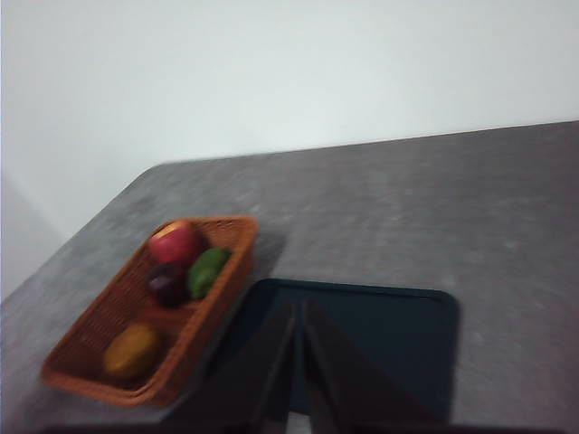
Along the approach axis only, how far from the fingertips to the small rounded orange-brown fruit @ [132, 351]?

0.285 metres in the pointing direction.

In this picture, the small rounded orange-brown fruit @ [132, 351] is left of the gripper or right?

Left, as far as I can tell.

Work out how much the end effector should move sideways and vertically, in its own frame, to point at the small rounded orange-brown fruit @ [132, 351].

It's 0.192 metres to the left and 0.248 metres down in the gripper's frame.

